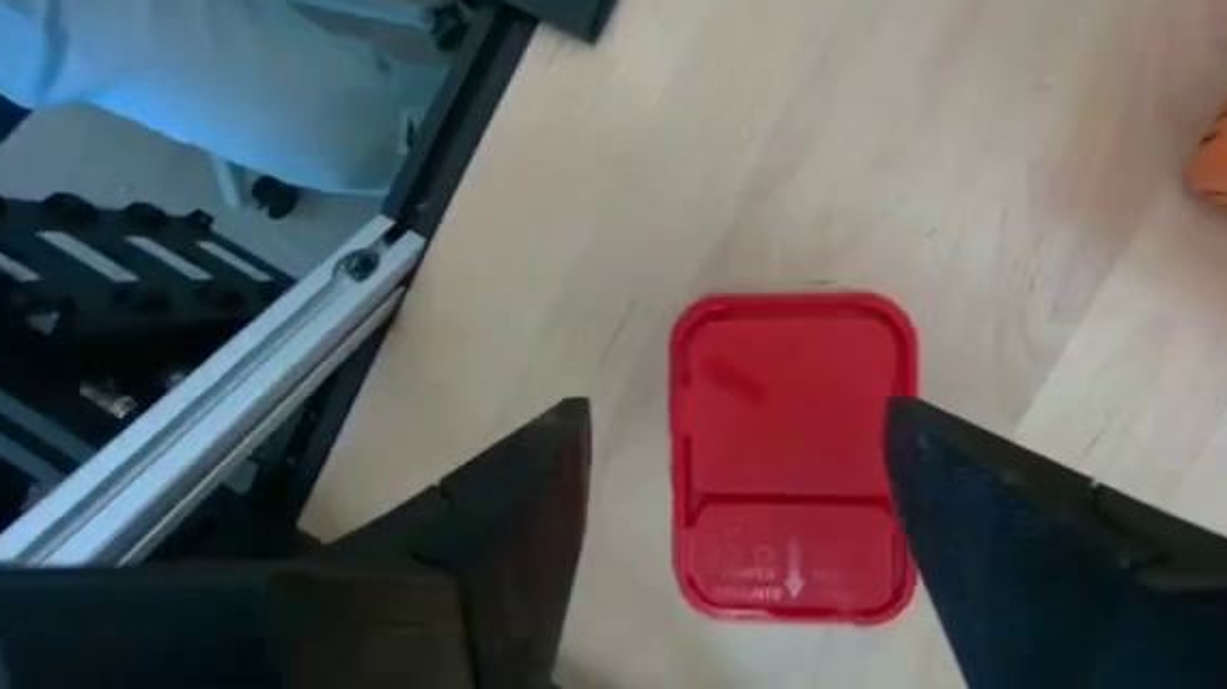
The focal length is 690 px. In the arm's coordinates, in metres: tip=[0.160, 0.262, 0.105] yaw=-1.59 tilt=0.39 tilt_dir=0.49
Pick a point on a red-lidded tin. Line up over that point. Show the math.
Red-lidded tin: at (795, 451)
Spot straight below the gripper: (747, 399)
Gap right in the image ~ 0.009 m
Gap up in the image ~ -0.009 m
Image right, in the arm's axes = (cos(yaw), sin(yaw)) = (cos(-1.59), sin(-1.59)) = (-0.019, -1.000)
Image up, in the arm's axes = (-sin(yaw), cos(yaw)) = (1.000, -0.019)
Move = gap right * image right + gap up * image up = 0.009 * (-0.019, -1.000) + (-0.009) * (1.000, -0.019) = (-0.009, -0.009) m
Target = tip + move = (0.160, 0.262) + (-0.009, -0.009) = (0.151, 0.253) m
Length of the move = sqrt((-0.009)**2 + (-0.009)**2) = 0.013 m
Lined up already (within 0.02 m)? 0.013 < 0.02, so yes
